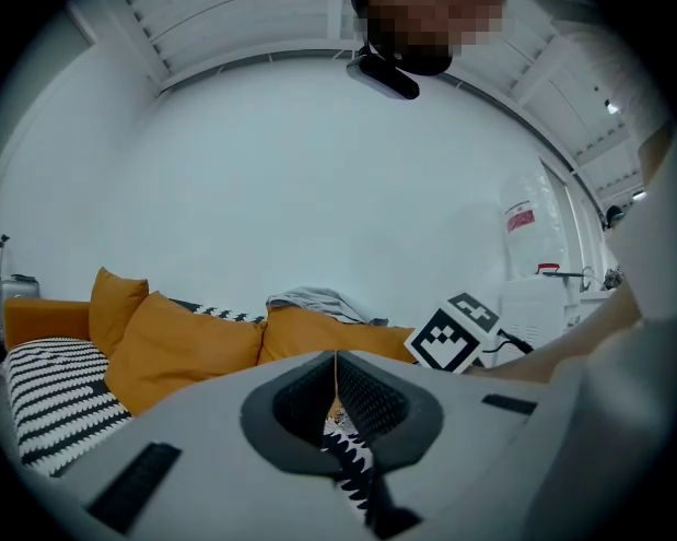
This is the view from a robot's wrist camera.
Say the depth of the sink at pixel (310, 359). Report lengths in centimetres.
There isn't a sink in this view.
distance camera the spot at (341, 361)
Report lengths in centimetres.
9.7 centimeters
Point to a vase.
I don't see a vase.
